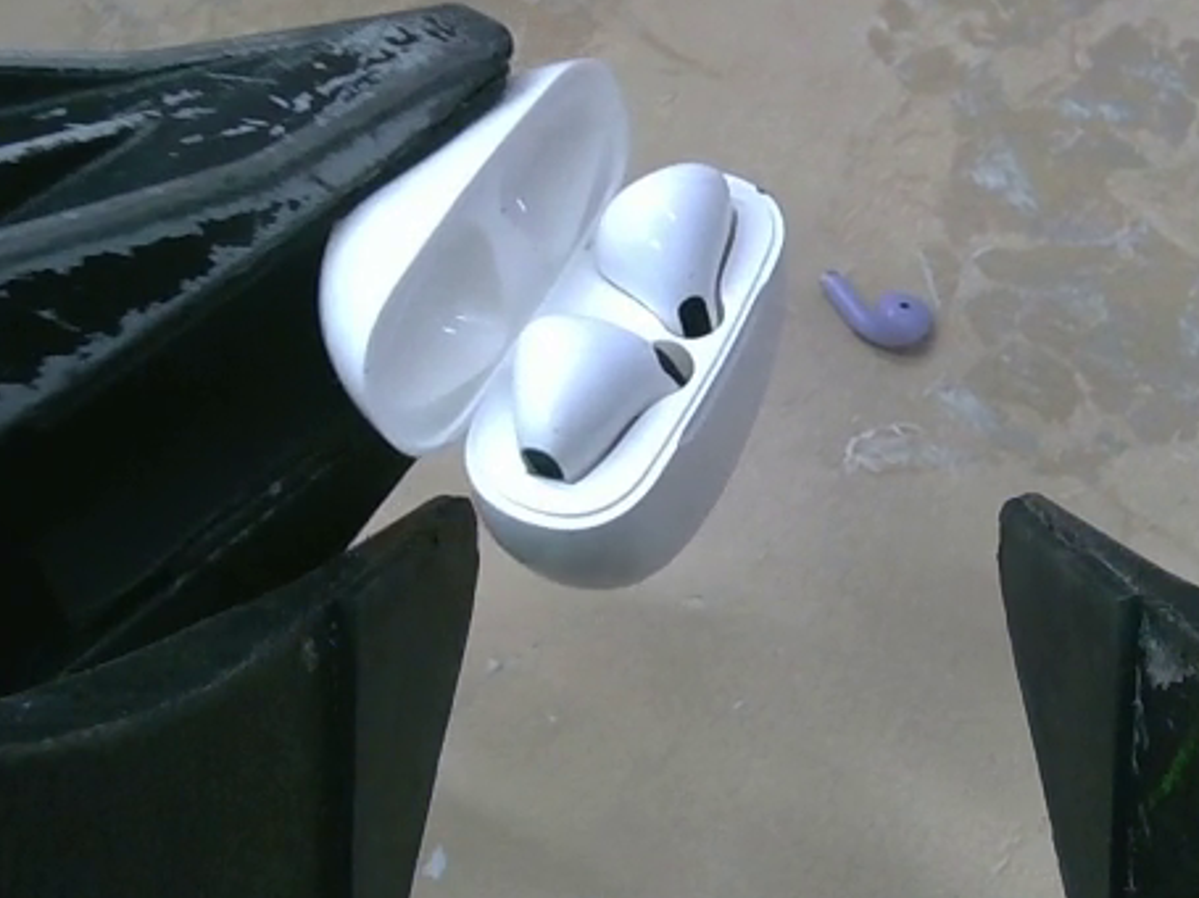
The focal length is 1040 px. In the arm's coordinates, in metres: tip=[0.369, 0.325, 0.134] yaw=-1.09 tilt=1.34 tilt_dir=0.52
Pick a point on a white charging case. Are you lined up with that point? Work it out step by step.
White charging case: at (473, 248)
Where the gripper would land if lowered straight down: (736, 518)
Gap right in the picture ≈ -0.016 m
Gap up in the picture ≈ 0.007 m
Picture right, in the arm's axes = (cos(yaw), sin(yaw)) = (cos(-1.09), sin(-1.09)) = (0.462, -0.887)
Picture up, in the arm's axes = (-sin(yaw), cos(yaw)) = (0.887, 0.462)
Move = gap right · picture right + gap up · picture up = -0.016 · (0.462, -0.887) + 0.007 · (0.887, 0.462) = (-0.001, 0.017) m
Target = tip + move = (0.369, 0.325) + (-0.001, 0.017) = (0.368, 0.342) m
Length of the move = √((-0.001)² + 0.017²) = 0.017 m
Lined up (within 0.02 m)? 0.017 < 0.02, so yes
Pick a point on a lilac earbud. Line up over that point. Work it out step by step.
Lilac earbud: at (899, 322)
Where the gripper would land if lowered straight down: (736, 518)
Gap right in the picture ≈ 0.027 m
Gap up in the picture ≈ 0.089 m
Picture right, in the arm's axes = (cos(yaw), sin(yaw)) = (cos(-1.09), sin(-1.09)) = (0.462, -0.887)
Picture up, in the arm's axes = (-sin(yaw), cos(yaw)) = (0.887, 0.462)
Move = gap right · picture right + gap up · picture up = 0.027 · (0.462, -0.887) + 0.089 · (0.887, 0.462) = (0.091, 0.017) m
Target = tip + move = (0.369, 0.325) + (0.091, 0.017) = (0.460, 0.342) m
Length of the move = √(0.091² + 0.017²) = 0.093 m
Lined up before the move (within 0.02 m)? 0.093 ≥ 0.02, so no
